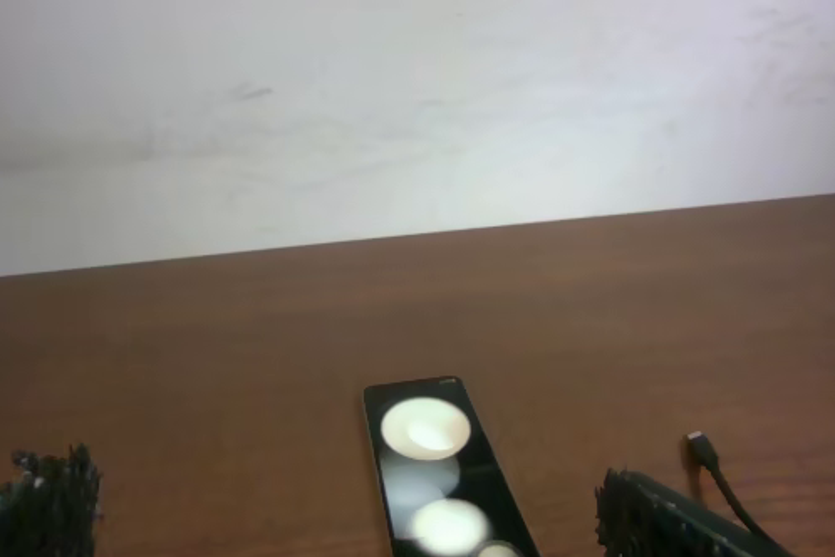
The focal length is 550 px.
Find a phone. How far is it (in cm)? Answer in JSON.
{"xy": [465, 551], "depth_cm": 27.2}
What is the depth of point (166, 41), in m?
0.526
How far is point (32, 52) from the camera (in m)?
0.520
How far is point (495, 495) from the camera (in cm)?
30.2
